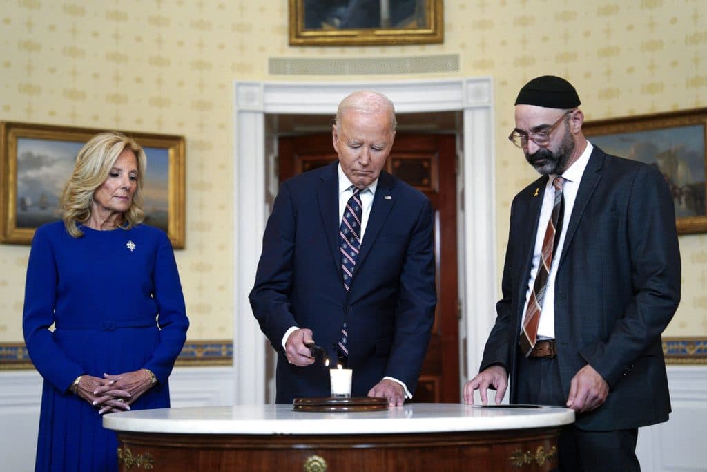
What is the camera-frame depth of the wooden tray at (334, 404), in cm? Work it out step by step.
Edges: (292, 404), (389, 404)
Physical size parallel to the image plane ≈ 28.6 cm
Size in the image = 389 - 292 = 97 px
Focal length ≈ 920 px
Distance = focal length · physical size / size in the image = 920 · 28.6 / 97 = 271.3 cm
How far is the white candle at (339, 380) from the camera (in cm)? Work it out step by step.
Edges: (340, 364), (340, 397)
Physical size parallel to the image plane ≈ 10.4 cm
Size in the image = 397 - 364 = 33 px
Distance = focal length · physical size / size in the image = 920 · 10.4 / 33 = 289.9 cm
